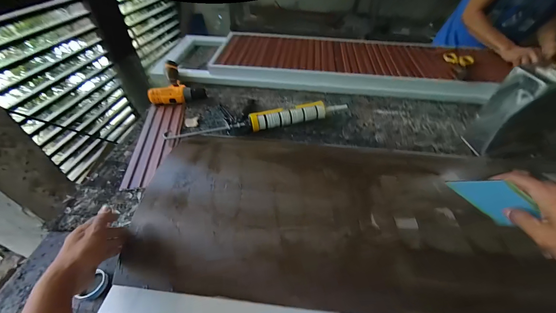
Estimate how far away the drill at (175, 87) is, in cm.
86.8
